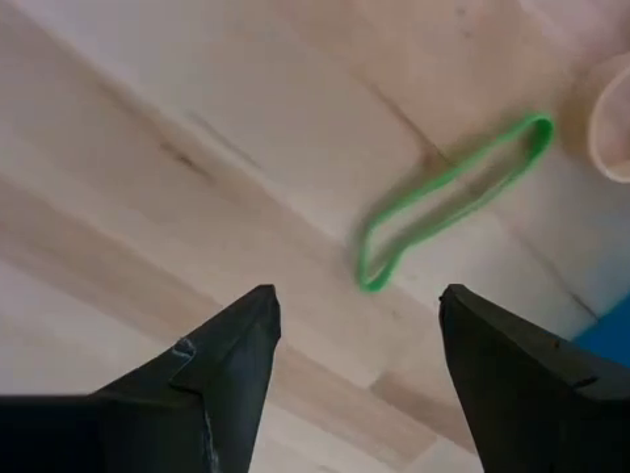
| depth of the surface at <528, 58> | 0.128 metres |
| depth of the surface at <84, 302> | 0.153 metres |
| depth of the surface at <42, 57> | 0.120 metres |
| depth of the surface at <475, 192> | 0.145 metres |
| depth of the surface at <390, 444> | 0.194 metres |
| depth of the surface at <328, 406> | 0.182 metres |
